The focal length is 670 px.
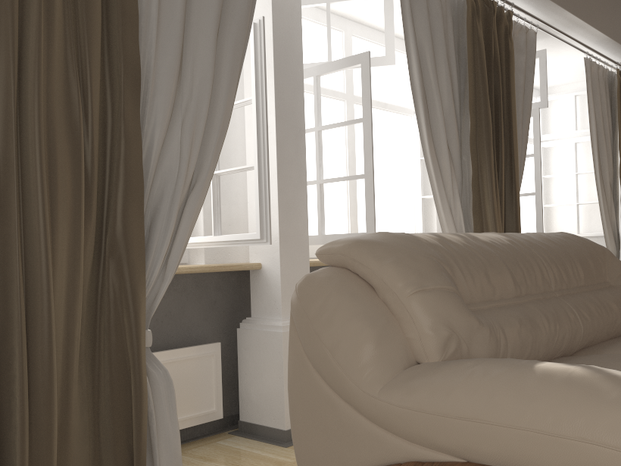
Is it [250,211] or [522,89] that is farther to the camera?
[522,89]

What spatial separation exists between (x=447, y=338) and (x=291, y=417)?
1.69ft

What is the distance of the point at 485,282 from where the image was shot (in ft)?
6.93

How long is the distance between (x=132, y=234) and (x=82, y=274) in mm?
195

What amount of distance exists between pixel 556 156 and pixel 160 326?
460 cm

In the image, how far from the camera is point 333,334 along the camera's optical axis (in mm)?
1835

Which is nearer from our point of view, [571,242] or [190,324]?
[571,242]

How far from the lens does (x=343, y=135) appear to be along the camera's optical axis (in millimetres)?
4209

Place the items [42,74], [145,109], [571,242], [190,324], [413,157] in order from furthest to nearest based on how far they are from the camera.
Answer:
[413,157] → [190,324] → [571,242] → [145,109] → [42,74]

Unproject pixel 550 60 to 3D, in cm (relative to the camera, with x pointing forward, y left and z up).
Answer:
(543, -191, 137)

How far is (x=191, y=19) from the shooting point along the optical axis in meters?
2.30

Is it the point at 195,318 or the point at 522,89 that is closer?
the point at 195,318

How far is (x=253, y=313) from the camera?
3.14m

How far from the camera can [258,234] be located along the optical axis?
2.68 m

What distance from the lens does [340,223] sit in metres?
4.23

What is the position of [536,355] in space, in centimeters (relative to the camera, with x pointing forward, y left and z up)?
(213, -71, -39)

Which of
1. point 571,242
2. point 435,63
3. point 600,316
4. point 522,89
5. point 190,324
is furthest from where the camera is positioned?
point 522,89

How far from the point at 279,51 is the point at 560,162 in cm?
404

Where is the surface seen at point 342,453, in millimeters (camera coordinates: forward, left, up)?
(1790, -86, -592)

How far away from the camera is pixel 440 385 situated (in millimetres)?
1614

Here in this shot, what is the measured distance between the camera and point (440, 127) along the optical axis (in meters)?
3.39

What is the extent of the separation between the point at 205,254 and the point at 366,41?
202 centimetres

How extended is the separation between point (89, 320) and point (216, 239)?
995 millimetres
